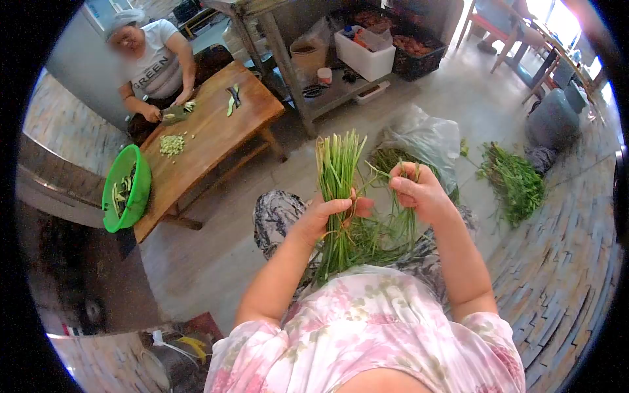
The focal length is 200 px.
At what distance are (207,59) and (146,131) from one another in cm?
48.1

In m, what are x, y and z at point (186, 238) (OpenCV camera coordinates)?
(-0.823, 0.248, 0.998)

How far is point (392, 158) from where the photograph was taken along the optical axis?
2.837 feet

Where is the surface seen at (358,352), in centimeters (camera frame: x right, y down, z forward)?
(4.3, 18.4, 18.4)

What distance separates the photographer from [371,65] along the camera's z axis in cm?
78.9

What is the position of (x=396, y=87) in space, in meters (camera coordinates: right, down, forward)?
(0.428, -0.636, 0.981)

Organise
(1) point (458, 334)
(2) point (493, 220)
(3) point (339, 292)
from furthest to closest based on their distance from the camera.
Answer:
(2) point (493, 220) → (3) point (339, 292) → (1) point (458, 334)

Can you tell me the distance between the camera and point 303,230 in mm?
346

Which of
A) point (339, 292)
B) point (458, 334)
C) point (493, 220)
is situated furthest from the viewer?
point (493, 220)

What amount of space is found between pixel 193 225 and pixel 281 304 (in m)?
0.92

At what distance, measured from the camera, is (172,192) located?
671 millimetres

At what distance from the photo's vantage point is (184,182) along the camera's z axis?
0.68 meters

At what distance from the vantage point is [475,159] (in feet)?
2.78

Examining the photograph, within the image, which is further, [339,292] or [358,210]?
[358,210]

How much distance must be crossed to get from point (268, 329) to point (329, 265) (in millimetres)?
183

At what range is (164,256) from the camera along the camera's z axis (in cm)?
93.0

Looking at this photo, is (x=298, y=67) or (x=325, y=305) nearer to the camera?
(x=325, y=305)

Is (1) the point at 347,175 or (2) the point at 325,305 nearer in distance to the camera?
(2) the point at 325,305

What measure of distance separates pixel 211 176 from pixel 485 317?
914mm

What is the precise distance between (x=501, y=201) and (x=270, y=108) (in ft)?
3.97

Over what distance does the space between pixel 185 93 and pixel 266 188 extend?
2.123 ft

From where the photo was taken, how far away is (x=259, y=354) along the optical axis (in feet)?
0.55

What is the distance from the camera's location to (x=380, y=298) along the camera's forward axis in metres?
0.30
